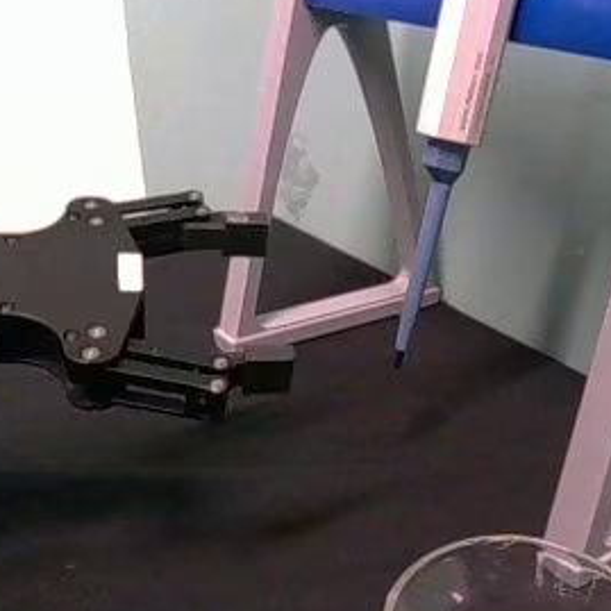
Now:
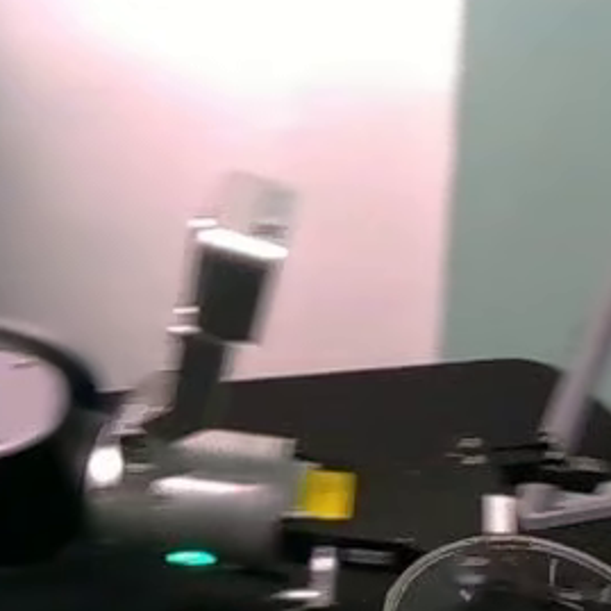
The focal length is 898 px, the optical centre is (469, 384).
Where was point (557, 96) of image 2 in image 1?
out of view
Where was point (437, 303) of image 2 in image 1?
[133, 179]
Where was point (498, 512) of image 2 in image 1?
[122, 275]
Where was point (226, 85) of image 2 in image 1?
out of view
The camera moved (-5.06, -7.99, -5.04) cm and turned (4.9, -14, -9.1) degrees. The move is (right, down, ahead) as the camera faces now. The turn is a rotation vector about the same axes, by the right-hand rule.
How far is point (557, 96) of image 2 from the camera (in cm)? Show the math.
Same point in image 1: out of view, so can't triangulate
Estimated depth ~ 85.8 cm
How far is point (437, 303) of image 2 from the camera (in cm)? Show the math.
Same point in image 1: (133, 179)
Lens distortion: small
With the camera's turn undone = (133, 179) rotated by (-4.9, 14, 9.1) degrees = (397, 237)
Disparity in y = 237 - 303 = -66 px
Pixels from centre = 237 - 384 = -147 px
Depth = (focal length * move down - pixels from centre * move ahead) / disparity = (898 * (-7.99) - (-147) * (-5.04)) / (-66) = (-7175.02 - 740.88) / (-66) = -7915.9 / (-66) = 119.9 cm
